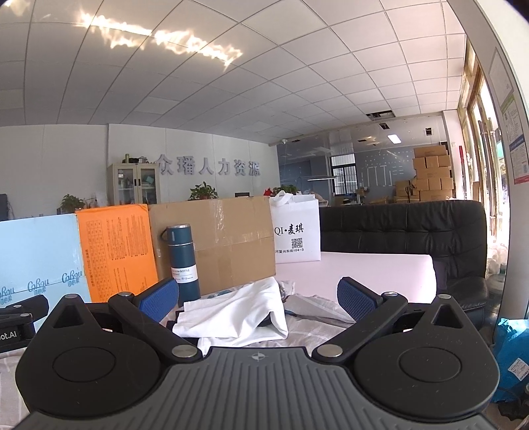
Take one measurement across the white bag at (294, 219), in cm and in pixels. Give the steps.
True size ≈ 27.1 cm
Edges: (293, 195), (298, 261)
Size in pixels = √((298 − 293)² + (261 − 195)²) = 66 px
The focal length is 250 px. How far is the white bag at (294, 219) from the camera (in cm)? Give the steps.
Depth = focal length × true size ÷ size in pixels = 250 × 27.1 ÷ 66 = 102.7 cm
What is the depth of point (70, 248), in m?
0.423
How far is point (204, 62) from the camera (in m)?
2.378
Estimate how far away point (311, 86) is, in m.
3.204
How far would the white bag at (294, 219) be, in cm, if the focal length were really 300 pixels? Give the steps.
Depth = focal length × true size ÷ size in pixels = 300 × 27.1 ÷ 66 = 123.2 cm
